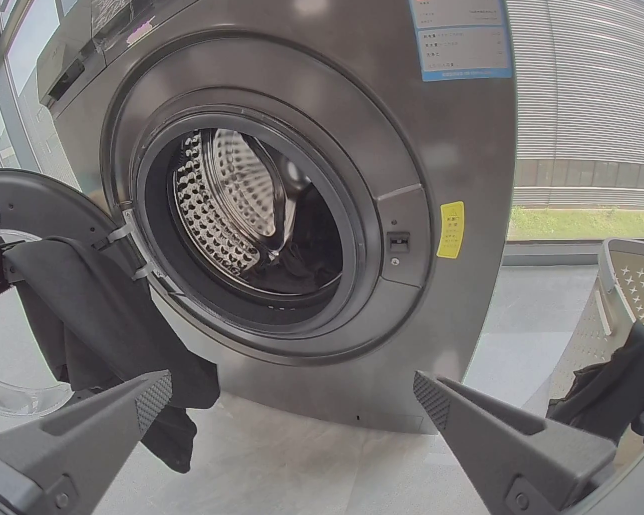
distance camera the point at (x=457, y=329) About 27.4 cm.
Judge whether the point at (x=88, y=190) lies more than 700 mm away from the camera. No.
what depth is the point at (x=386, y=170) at About 20.7 cm.
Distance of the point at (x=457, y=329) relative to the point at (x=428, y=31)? About 28.0 cm.
